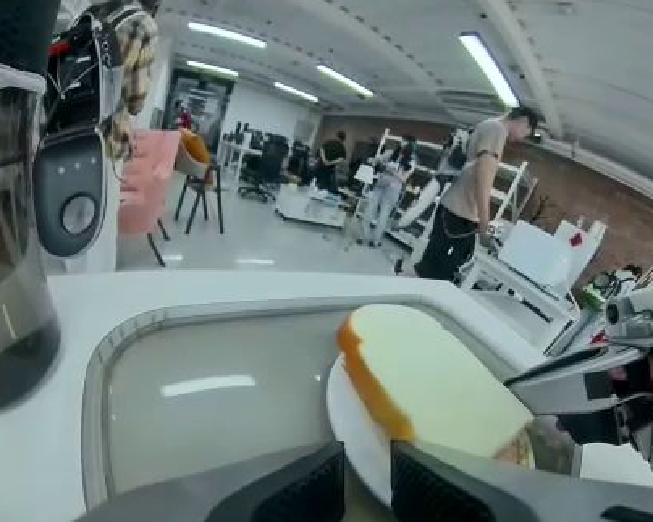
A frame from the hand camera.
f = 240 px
Q1. what is distance of the bread @ (435, 380) to the camera
A1. approximately 12cm

Q2. Measure how far the plate @ (345, 408) and the bread @ (435, 380) are from each other.
A2. approximately 6cm

Q3. Which is nearer in depth, the spot at (333, 357) or the spot at (267, 115)?
A3. the spot at (333, 357)

Q4. Can you tell how far the plate @ (345, 408) is from the camera?
A4. approximately 12cm

Q5. Calculate the distance from the spot at (574, 199) to the spot at (571, 453).
A5. approximately 399cm

Q6. Compare the depth of the spot at (581, 252) and the spot at (548, 231). Which is farther?
A6. the spot at (548, 231)

Q7. need distance the spot at (267, 115) to the spot at (581, 252)
A7. approximately 661cm

